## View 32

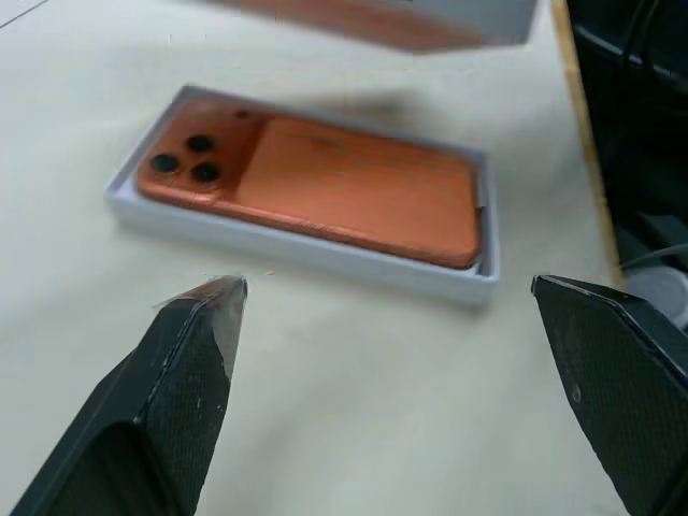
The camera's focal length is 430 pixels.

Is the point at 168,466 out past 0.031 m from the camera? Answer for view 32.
yes
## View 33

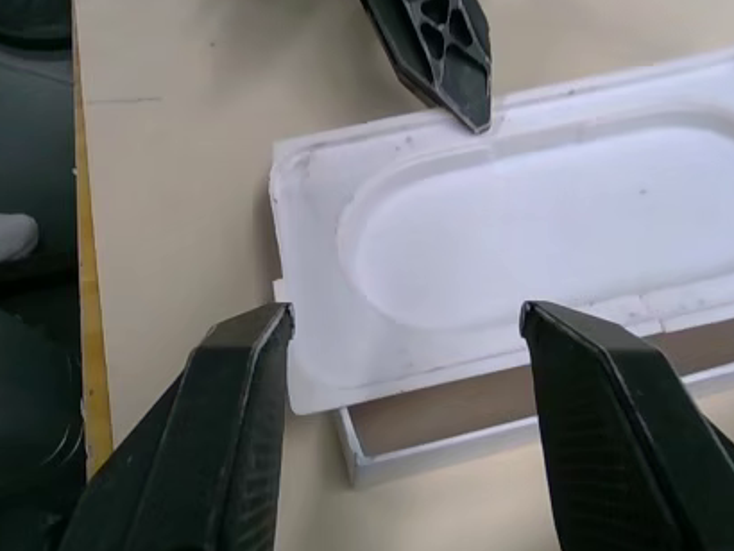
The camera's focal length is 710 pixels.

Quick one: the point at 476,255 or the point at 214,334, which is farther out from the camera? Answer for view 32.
point at 476,255
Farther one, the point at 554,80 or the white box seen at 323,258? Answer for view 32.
point at 554,80
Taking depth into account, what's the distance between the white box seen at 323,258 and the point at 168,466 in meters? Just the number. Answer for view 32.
0.122
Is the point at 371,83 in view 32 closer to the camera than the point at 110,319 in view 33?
no
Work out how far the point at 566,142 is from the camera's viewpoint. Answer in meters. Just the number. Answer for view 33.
0.206
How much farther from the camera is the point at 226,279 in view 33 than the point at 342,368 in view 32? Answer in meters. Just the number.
0.058
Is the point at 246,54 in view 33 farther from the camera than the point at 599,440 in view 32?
yes
